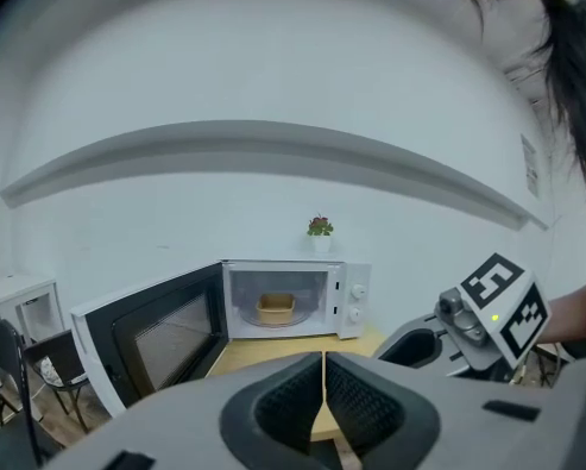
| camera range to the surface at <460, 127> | 28.3 inches |
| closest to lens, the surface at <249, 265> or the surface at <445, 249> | The surface at <249, 265> |
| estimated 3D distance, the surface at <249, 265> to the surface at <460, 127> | 52.2 inches |
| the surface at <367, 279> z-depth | 19.1 inches |
